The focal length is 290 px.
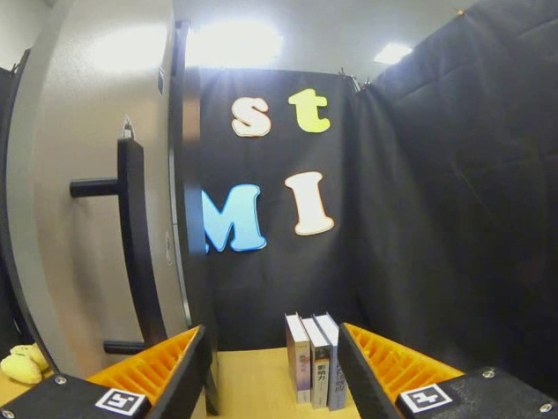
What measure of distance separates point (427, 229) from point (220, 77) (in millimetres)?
1255

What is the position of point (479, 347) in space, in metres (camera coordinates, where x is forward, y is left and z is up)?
(0.610, -0.627, -0.491)

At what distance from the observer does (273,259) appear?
1.036m

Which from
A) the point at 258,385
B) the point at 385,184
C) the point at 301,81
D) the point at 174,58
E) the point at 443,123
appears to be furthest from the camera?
the point at 301,81

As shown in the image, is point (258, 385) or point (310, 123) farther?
point (310, 123)

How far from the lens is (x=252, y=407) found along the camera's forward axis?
0.508 metres

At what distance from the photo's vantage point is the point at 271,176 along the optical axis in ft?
3.782

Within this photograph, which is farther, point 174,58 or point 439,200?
point 439,200

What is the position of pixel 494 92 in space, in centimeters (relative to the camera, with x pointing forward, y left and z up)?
(58.2, -63.7, 38.4)

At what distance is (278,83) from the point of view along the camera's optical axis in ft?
4.457

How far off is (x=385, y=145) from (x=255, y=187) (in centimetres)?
58.0

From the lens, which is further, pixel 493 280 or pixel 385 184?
pixel 385 184

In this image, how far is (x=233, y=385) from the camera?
23.26 inches

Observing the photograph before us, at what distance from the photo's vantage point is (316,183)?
46.17 inches

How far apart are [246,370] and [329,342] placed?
0.357m

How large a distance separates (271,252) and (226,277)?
0.197m

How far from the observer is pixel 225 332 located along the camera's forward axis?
0.919m

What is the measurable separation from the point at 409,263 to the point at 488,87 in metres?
0.721

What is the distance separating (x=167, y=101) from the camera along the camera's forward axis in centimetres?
38.9

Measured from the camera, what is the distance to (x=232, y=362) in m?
0.696

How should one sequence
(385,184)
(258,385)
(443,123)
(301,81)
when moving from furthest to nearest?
(301,81)
(385,184)
(443,123)
(258,385)

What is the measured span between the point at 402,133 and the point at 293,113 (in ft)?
1.780

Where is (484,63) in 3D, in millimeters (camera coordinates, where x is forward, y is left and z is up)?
(586, -643, 507)
